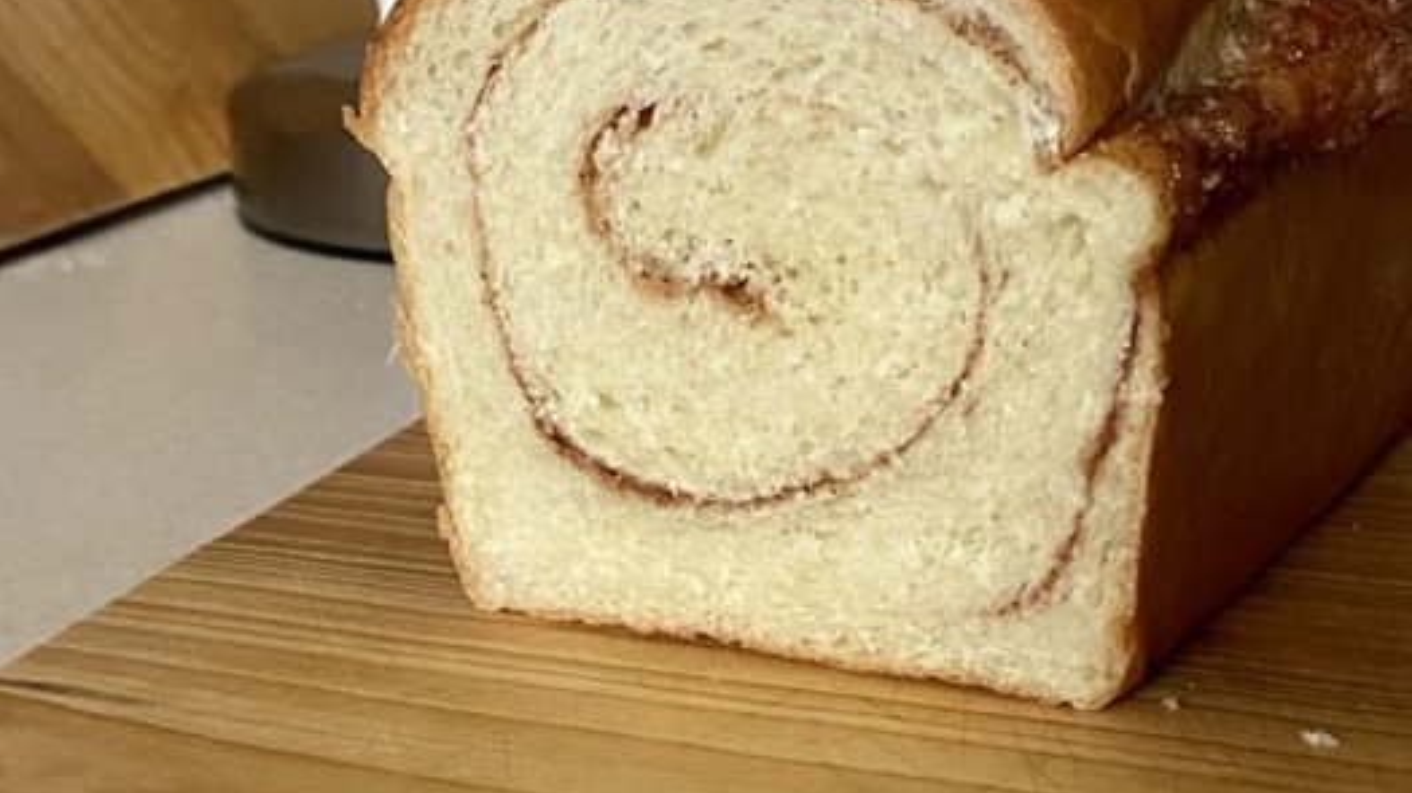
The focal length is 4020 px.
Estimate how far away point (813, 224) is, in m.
0.922
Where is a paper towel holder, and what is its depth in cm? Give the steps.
Location: (307, 154)
Endpoints: (286, 60), (332, 251)
Size in pixels = √((332 - 286)² + (251 - 60)²) = 196 px
True size ≈ 6.5 cm
Depth = focal length · true size / size in pixels = 4020 · 6.5 / 196 = 133.3 cm
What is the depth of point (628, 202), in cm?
93.7
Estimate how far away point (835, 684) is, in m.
0.927
